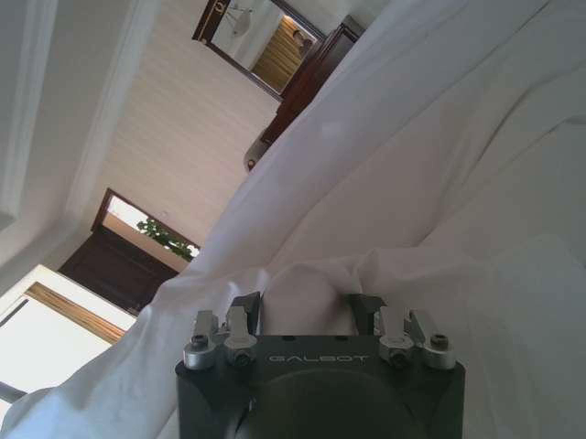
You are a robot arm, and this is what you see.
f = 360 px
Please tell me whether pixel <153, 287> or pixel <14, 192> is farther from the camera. Pixel <153, 287>
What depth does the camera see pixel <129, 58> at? 11.2 feet
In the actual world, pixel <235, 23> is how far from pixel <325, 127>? 10.2 feet
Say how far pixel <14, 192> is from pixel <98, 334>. 8.1 feet
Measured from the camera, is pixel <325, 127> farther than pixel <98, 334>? No
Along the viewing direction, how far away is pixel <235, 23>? 10.0 feet
